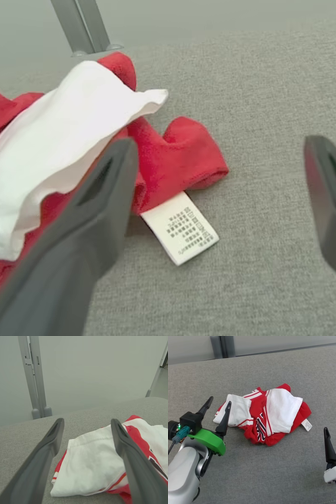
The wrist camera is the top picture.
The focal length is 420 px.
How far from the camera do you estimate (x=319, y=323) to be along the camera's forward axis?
0.167m

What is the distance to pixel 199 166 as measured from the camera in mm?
218

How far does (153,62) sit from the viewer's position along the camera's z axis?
0.368 m

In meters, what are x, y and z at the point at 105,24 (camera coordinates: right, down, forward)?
(-0.109, -0.252, 0.718)

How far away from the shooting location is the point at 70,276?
0.247 ft

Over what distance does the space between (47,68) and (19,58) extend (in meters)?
0.392

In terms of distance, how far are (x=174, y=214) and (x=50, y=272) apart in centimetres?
13.5

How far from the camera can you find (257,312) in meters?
0.176

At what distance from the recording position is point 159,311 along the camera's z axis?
0.187 m

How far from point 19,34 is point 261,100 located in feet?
1.937

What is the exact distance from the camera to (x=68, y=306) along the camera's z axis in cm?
7.3

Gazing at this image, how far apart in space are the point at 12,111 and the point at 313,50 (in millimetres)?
230

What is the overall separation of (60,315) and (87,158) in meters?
0.133

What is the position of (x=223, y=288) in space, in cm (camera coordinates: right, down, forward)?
(2.5, 5.2, 18.7)

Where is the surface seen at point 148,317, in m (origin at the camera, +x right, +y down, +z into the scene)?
(-0.008, 0.063, 0.187)

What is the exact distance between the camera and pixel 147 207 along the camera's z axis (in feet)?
0.681

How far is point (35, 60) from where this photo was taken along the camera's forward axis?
76.7 centimetres

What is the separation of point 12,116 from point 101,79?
0.210 ft
